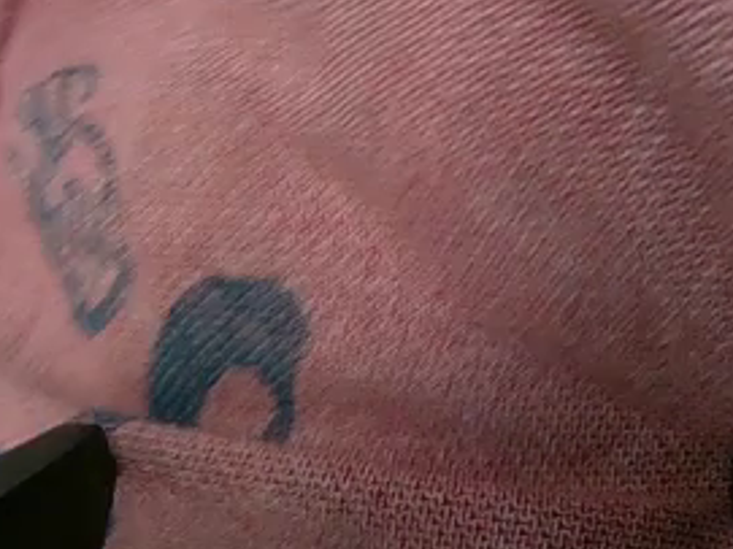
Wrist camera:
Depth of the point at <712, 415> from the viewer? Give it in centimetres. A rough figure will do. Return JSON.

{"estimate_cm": 14}

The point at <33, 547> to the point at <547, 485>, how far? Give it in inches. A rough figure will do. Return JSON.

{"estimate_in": 3}

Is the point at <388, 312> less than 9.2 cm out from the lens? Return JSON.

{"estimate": false}

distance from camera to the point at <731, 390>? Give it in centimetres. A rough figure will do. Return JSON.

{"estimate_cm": 13}

